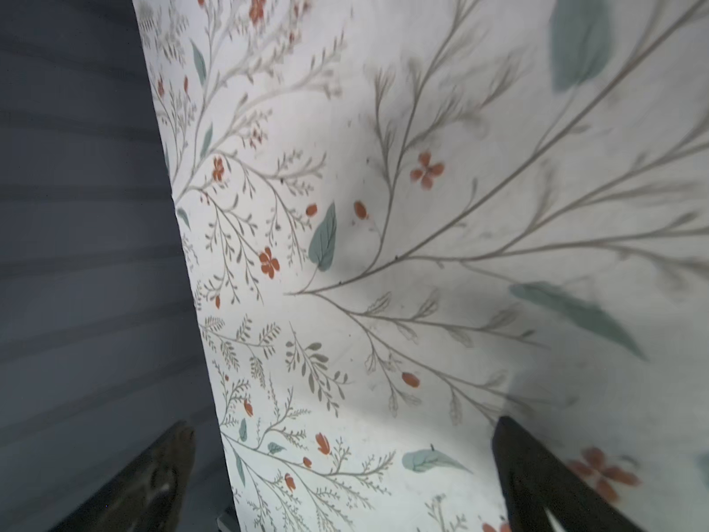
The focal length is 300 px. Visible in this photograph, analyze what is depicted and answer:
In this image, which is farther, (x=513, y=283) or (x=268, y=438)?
(x=268, y=438)

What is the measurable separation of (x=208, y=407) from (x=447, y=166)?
0.34 m

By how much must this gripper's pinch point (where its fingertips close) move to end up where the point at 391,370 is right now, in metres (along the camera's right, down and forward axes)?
(0.022, -0.006, 0.041)

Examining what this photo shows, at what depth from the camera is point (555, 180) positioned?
8.9 centimetres

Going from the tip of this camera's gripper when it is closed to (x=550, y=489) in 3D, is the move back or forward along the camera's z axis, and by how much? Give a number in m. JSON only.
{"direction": "back", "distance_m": 0.025}

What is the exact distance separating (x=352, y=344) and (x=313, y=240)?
5.3cm

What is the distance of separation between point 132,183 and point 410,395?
0.31 m

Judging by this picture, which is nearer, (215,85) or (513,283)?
(513,283)

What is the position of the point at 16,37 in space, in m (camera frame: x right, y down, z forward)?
(-0.273, -0.172, 0.225)

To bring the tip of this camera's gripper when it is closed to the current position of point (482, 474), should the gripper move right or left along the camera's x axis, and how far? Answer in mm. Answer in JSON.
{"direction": "right", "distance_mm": 53}

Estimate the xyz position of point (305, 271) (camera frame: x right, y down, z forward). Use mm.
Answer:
(-28, 3, 162)

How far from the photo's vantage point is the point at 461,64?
0.10 meters

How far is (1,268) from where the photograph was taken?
0.683ft

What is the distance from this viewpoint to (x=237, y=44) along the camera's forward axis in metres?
0.17

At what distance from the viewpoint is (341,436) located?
16.5 centimetres

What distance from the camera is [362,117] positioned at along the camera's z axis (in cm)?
12.5

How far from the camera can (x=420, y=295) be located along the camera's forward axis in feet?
0.40

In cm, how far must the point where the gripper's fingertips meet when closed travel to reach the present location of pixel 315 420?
9.2

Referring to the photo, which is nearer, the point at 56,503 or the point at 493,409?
the point at 493,409

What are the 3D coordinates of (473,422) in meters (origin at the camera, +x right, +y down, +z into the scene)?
(0.045, 0.056, 0.116)

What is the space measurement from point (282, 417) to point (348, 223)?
0.14m

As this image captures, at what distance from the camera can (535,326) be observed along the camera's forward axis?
3.85 inches

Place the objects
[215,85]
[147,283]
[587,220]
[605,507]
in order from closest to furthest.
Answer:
1. [605,507]
2. [587,220]
3. [215,85]
4. [147,283]

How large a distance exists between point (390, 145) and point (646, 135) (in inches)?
2.86

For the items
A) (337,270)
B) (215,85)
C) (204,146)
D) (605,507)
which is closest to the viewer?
(605,507)

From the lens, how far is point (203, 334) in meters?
0.26

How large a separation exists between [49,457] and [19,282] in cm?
13.1
